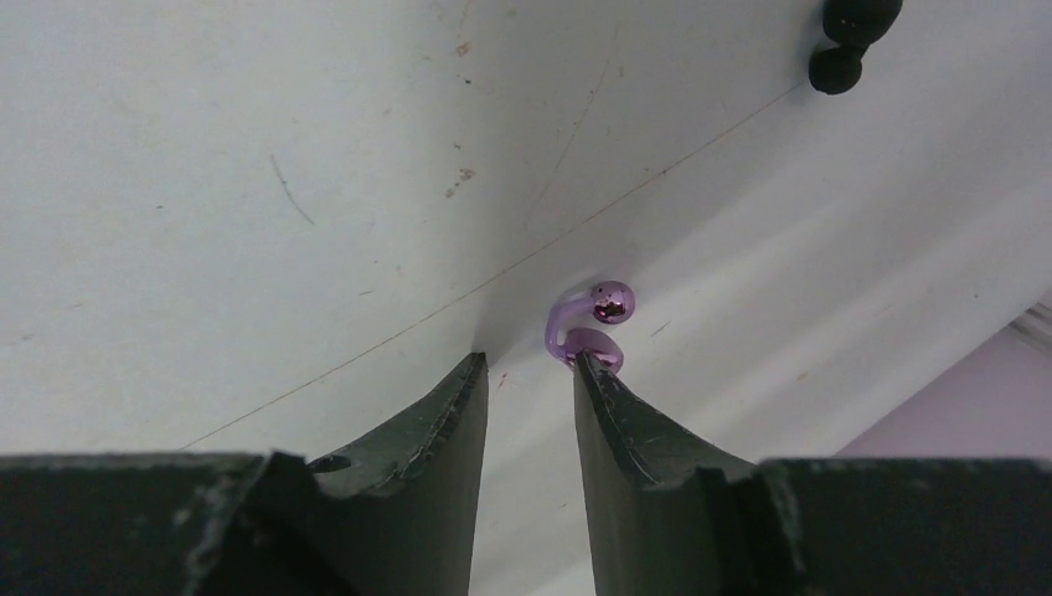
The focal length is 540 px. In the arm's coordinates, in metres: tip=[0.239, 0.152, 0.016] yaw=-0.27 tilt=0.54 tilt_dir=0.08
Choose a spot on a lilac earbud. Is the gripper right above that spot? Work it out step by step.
Lilac earbud: pixel (608, 303)
Where the gripper would land: (515, 343)
Error right in the picture ≈ 0.028 m
Error up in the picture ≈ 0.007 m
Picture right, in the arm's axes = (cos(yaw), sin(yaw)) = (cos(-0.27), sin(-0.27)) = (0.964, -0.267)
Picture up, in the arm's axes = (-sin(yaw), cos(yaw)) = (0.267, 0.964)
Move = error right × picture right + error up × picture up = 0.028 × (0.964, -0.267) + 0.007 × (0.267, 0.964) = (0.029, -0.001) m
New position = tip + move = (0.239, 0.152) + (0.029, -0.001) = (0.268, 0.151) m
Length of the move = √(0.029² + (-0.001)²) = 0.029 m
Lined up (within 0.02 m)? 0.029 ≥ 0.02, so no
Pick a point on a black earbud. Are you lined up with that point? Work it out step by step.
Black earbud: pixel (849, 24)
Where the gripper would land: (515, 343)
Error right in the picture ≈ 0.085 m
Error up in the picture ≈ 0.078 m
Picture right, in the arm's axes = (cos(yaw), sin(yaw)) = (cos(-0.27), sin(-0.27)) = (0.964, -0.267)
Picture up, in the arm's axes = (-sin(yaw), cos(yaw)) = (0.267, 0.964)
Move = error right × picture right + error up × picture up = 0.085 × (0.964, -0.267) + 0.078 × (0.267, 0.964) = (0.103, 0.052) m
New position = tip + move = (0.239, 0.152) + (0.103, 0.052) = (0.342, 0.204) m
Length of the move = √(0.103² + 0.052²) = 0.115 m
Lined up (within 0.02 m)? 0.115 ≥ 0.02, so no
